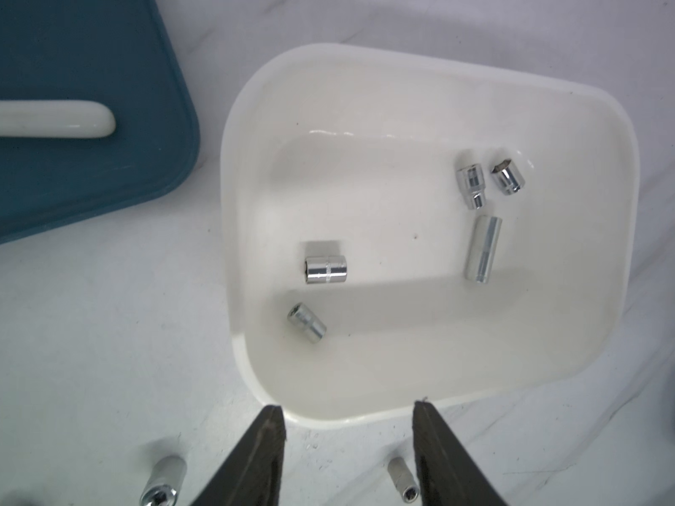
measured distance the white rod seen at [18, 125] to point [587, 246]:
0.33 m.
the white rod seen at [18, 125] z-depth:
0.13 m.
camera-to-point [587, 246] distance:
0.20 m.
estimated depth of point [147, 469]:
0.18 m.
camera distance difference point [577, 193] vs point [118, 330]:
0.04 m.
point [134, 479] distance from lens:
0.18 m.
